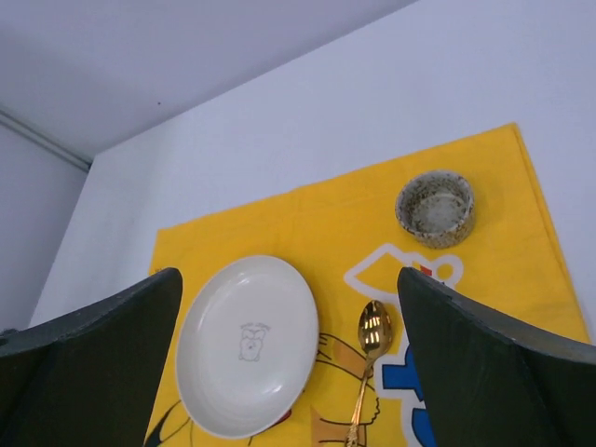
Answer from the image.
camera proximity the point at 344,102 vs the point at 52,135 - the point at 344,102
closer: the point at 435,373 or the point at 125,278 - the point at 435,373
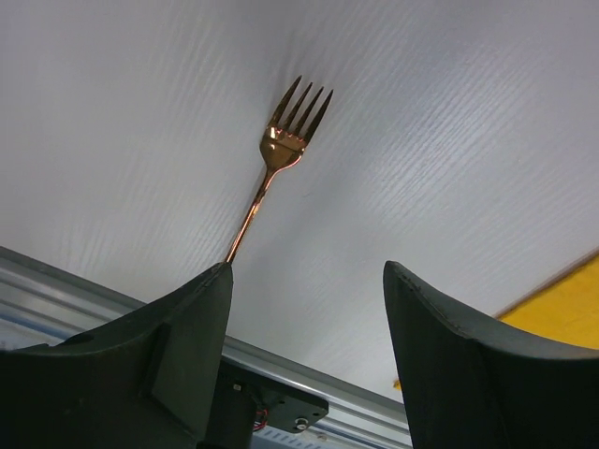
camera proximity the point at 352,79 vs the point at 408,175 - the point at 352,79
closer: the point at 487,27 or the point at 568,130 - the point at 487,27
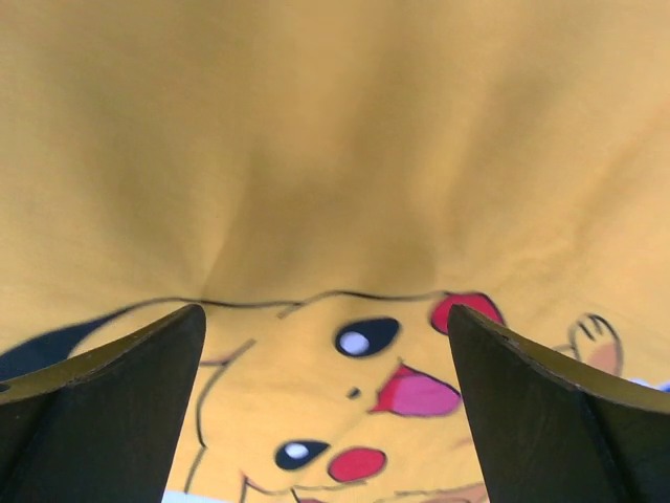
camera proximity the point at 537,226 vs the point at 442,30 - the point at 442,30
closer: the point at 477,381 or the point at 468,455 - the point at 477,381
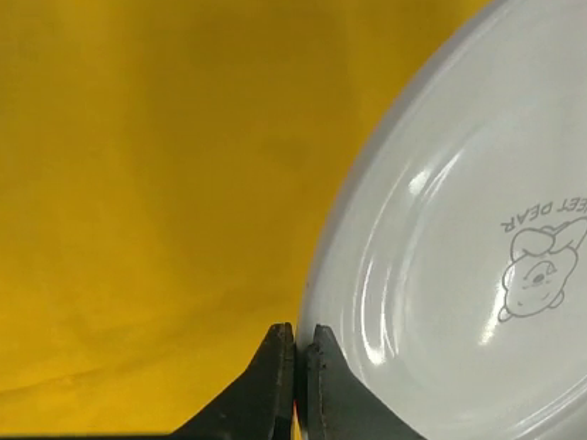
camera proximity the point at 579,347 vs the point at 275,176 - the point at 579,347
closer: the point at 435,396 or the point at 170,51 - the point at 435,396
